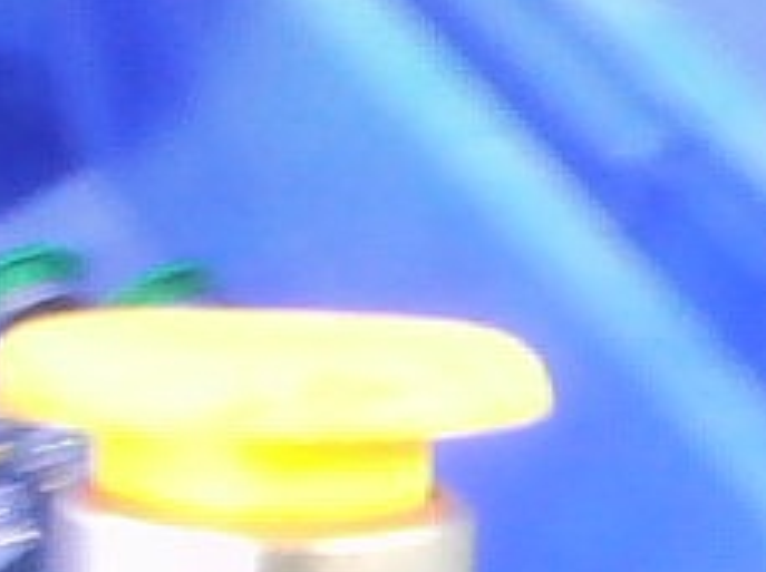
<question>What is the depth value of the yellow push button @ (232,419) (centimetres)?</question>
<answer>Around 10.0 cm.</answer>
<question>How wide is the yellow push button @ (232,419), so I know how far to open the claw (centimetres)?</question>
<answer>Around 1.4 cm.</answer>
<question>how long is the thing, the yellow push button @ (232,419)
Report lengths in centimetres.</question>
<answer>Around 3.4 cm.</answer>
